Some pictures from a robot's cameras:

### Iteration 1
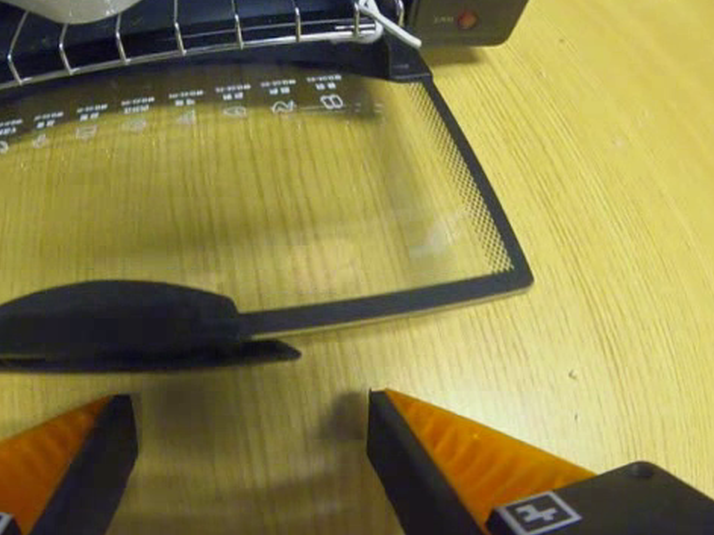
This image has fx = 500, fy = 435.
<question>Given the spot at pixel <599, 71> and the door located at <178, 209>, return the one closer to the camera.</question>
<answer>The door located at <178, 209></answer>
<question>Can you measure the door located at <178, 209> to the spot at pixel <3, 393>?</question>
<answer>0.115 metres</answer>
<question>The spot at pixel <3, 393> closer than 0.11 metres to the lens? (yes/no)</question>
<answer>No</answer>

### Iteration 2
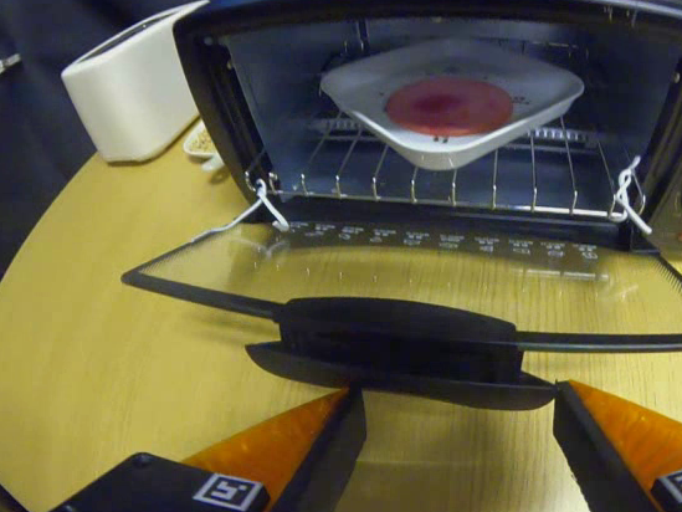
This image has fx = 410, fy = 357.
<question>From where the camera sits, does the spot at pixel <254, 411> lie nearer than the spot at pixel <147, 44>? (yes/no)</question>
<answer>Yes</answer>
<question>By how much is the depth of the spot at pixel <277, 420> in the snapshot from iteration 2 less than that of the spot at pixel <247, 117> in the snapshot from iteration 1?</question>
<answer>0.084 metres</answer>
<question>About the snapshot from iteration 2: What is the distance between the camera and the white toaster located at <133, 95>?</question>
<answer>0.364 metres</answer>

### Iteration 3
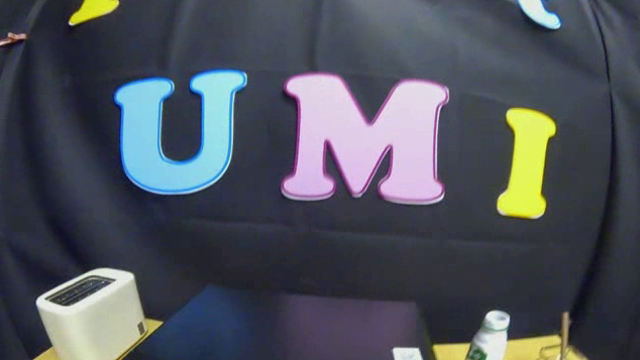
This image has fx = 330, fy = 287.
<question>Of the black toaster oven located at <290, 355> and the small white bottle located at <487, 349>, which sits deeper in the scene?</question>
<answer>The small white bottle</answer>
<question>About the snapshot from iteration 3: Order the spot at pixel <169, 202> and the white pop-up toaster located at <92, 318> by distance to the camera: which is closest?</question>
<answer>The white pop-up toaster located at <92, 318></answer>
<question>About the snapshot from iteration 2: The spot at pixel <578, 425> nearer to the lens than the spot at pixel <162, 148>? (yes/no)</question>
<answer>Yes</answer>
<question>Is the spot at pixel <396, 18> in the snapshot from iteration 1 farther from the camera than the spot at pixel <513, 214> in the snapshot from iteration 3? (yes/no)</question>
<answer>No</answer>
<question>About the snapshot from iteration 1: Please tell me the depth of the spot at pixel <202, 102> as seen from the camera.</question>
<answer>0.215 metres</answer>
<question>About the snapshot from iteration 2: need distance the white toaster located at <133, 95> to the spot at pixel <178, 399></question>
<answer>0.337 metres</answer>
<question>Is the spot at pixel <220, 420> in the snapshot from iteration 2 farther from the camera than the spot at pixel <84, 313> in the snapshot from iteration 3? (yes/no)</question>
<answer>No</answer>
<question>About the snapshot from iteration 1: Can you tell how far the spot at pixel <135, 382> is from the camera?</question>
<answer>0.167 metres</answer>
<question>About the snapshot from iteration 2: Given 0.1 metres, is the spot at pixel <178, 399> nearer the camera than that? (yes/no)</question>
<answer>No</answer>
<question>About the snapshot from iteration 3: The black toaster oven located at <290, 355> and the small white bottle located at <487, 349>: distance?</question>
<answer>0.323 metres</answer>
